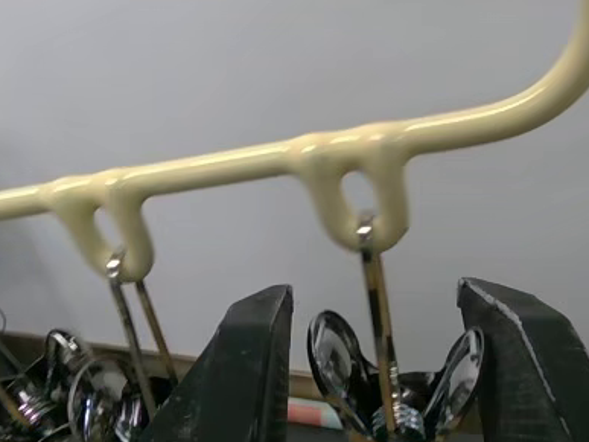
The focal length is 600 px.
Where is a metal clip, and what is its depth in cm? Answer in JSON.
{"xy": [396, 415], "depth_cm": 10.2}
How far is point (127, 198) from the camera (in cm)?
11.0
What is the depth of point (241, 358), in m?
0.076
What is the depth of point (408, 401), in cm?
10.3
